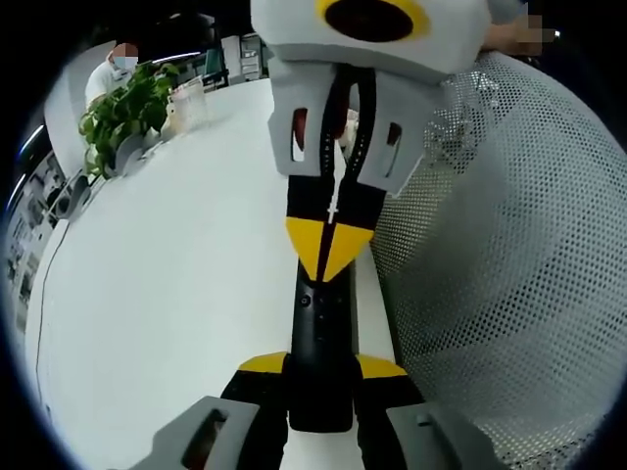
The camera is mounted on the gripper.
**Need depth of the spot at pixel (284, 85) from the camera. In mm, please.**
About 68 mm from the camera.

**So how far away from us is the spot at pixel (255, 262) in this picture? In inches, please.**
6.5 in, roughly.

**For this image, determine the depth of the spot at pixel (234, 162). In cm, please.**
The spot at pixel (234, 162) sits about 26.3 cm away.

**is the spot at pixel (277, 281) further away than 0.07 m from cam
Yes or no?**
Yes

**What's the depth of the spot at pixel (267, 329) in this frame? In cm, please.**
Depth: 13.5 cm.

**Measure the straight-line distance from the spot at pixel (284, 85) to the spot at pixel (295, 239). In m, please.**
They're about 0.080 m apart.

